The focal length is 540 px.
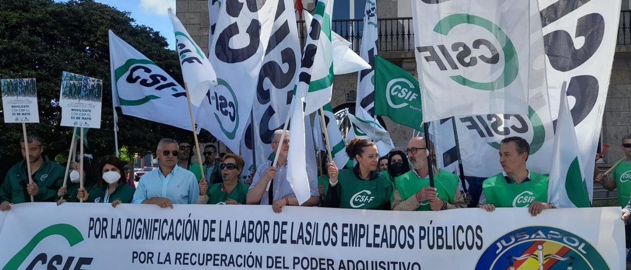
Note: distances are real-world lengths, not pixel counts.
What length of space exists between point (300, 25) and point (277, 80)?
292 inches

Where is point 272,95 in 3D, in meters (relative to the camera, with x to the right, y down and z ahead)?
(-0.47, -0.44, 6.03)

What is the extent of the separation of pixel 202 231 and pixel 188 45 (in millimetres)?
1674

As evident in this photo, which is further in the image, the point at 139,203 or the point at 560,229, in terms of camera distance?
the point at 139,203

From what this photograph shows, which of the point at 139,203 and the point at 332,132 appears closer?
the point at 139,203

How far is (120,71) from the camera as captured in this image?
20.9 ft

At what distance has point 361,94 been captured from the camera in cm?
807

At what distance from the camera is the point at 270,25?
595 centimetres

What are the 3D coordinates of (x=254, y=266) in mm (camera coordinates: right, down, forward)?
(-457, 987, 4083)

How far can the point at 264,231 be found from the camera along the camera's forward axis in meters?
4.14

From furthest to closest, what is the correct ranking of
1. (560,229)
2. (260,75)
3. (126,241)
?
(260,75) → (126,241) → (560,229)

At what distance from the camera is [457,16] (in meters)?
4.03

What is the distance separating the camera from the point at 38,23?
1035cm

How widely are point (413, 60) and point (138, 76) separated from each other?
8663 millimetres

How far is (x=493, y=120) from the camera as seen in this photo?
5.09 m

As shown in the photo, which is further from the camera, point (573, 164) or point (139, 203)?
point (139, 203)

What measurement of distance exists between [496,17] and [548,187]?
1283mm

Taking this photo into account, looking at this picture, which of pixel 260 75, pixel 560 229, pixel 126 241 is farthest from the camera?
pixel 260 75

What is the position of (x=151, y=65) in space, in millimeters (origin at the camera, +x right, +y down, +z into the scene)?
(-1983, -844, 6542)

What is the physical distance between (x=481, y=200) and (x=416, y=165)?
1.85ft

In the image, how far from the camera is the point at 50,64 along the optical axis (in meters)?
9.91

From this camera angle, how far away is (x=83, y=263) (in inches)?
172

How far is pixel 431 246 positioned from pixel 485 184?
634 millimetres
